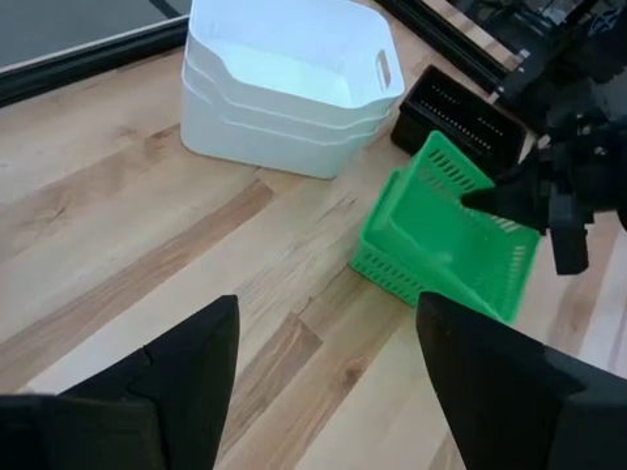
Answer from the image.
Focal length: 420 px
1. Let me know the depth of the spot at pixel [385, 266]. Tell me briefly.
15.3 in from the camera.
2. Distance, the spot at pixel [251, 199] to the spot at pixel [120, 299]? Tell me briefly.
Roughly 6.3 in.
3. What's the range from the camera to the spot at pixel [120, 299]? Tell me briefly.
The depth is 12.7 in.
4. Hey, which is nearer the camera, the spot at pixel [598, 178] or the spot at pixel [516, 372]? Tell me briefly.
I'd say the spot at pixel [516, 372].
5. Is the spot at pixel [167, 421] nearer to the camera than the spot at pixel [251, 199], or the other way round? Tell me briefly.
Looks like the spot at pixel [167, 421].
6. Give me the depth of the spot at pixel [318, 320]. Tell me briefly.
15.0 in from the camera.
